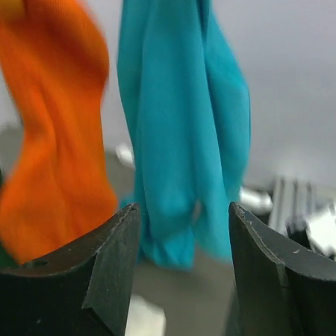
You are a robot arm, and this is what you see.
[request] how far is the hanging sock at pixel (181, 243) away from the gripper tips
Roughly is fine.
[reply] It measures 0.33 meters.
